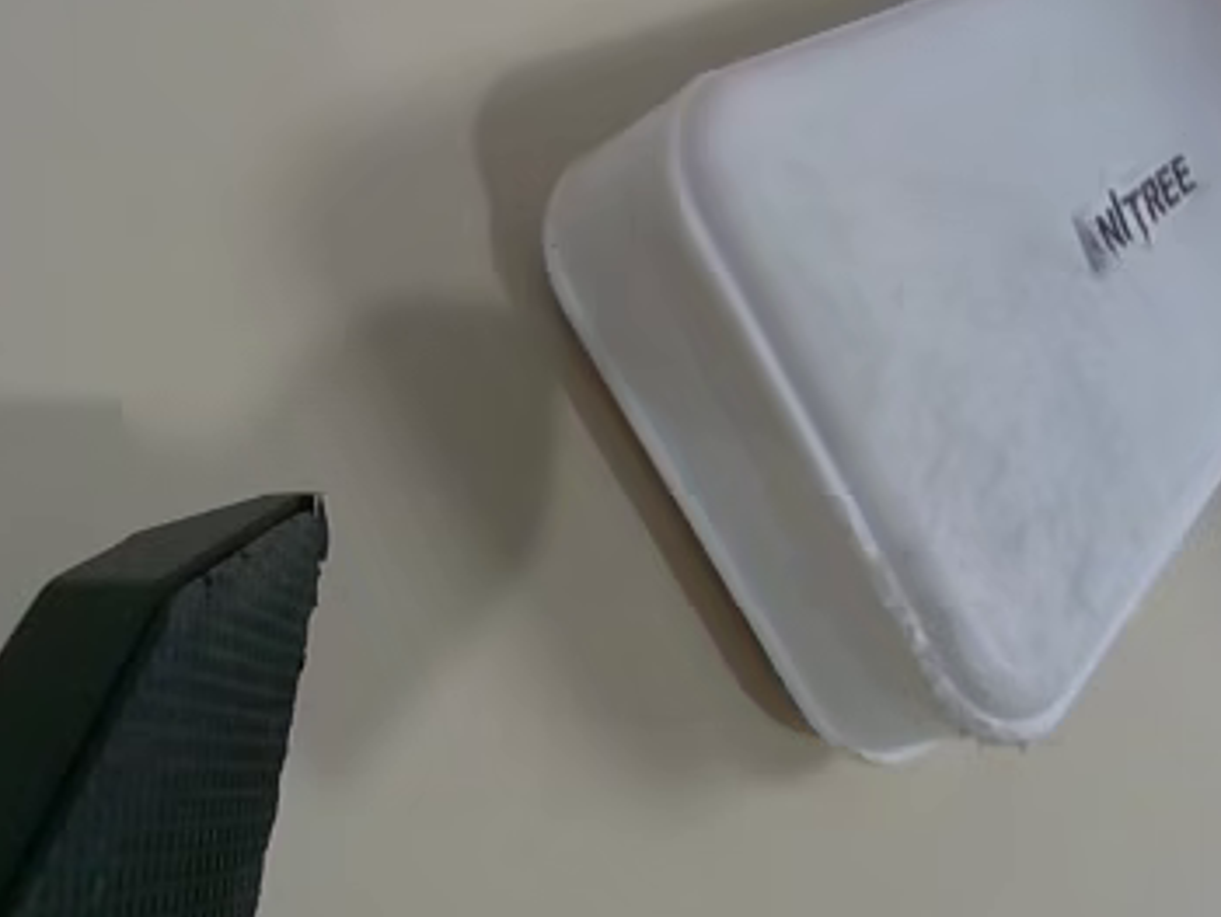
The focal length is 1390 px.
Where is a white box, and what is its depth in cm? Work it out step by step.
Pixel: (947, 291)
Opposite edges: (833, 32), (1125, 615)
Size in the image = sqrt((1125 - 833)^2 + (615 - 32)^2) = 652 px
Actual size ≈ 7.5 cm
Depth = focal length * actual size / size in the image = 1390 * 7.5 / 652 = 16.0 cm
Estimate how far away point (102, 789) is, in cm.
6.5
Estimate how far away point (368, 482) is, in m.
0.134
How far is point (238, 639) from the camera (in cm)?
8.4
